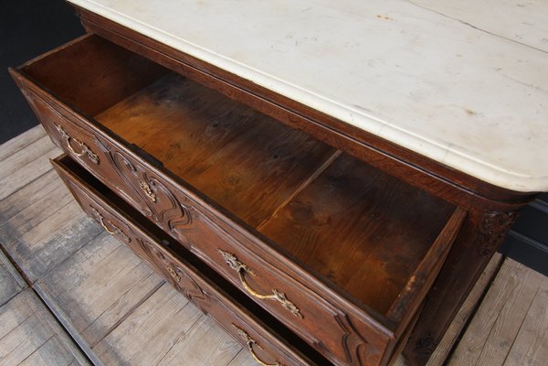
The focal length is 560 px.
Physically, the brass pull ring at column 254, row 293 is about 6.9 inches in length.
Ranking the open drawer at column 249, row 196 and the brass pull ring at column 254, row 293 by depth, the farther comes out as the open drawer.
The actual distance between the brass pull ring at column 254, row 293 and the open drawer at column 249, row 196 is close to 10.6 inches.
